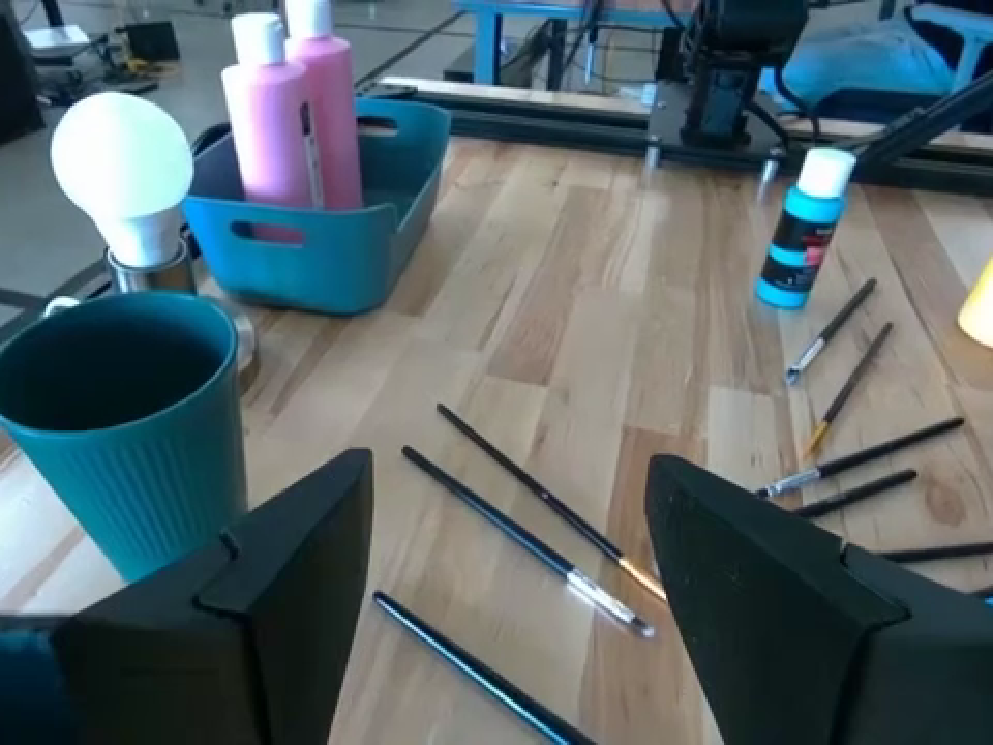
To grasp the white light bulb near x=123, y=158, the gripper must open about 2 inches.
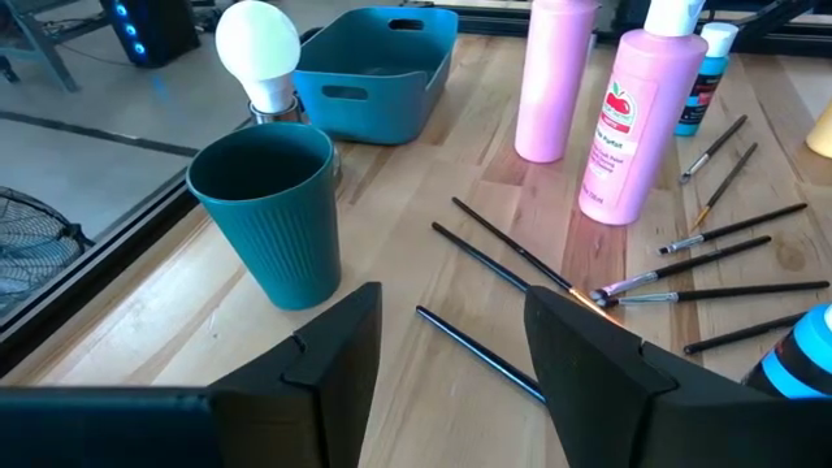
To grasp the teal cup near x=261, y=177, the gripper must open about 3 inches.
